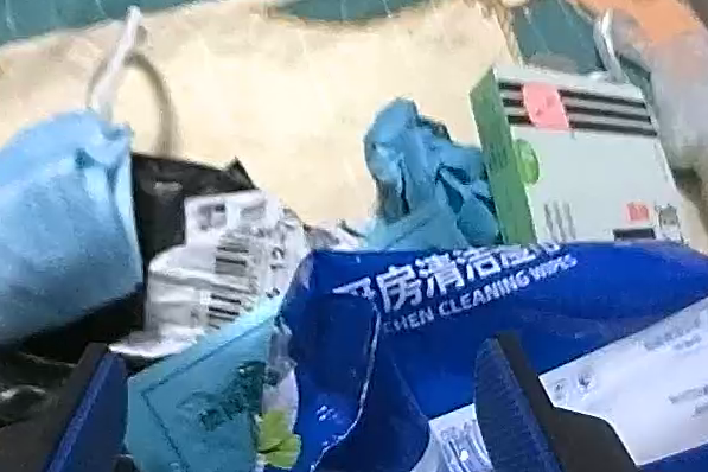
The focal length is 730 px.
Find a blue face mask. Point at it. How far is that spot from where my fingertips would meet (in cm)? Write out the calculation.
Where the fingertips would meet: at (300, 363), depth ≈ 13.1 cm
Blue face mask: at (34, 249), depth ≈ 17.2 cm
Forward = object depth - fingertip depth = 17.2 - 13.1 = 4.1 cm
Right of the fingertips ≈ -6.6 cm
Down from the fingertips ≈ -1.6 cm
Distance = √(forward² + right² + down²) = √(4.1² + (-6.6)² + (-1.6)²) = 7.9 cm
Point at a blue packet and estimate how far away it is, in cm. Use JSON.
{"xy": [659, 340], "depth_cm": 14.7}
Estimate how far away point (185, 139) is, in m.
0.257
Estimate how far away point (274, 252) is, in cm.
19.3
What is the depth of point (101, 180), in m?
0.179
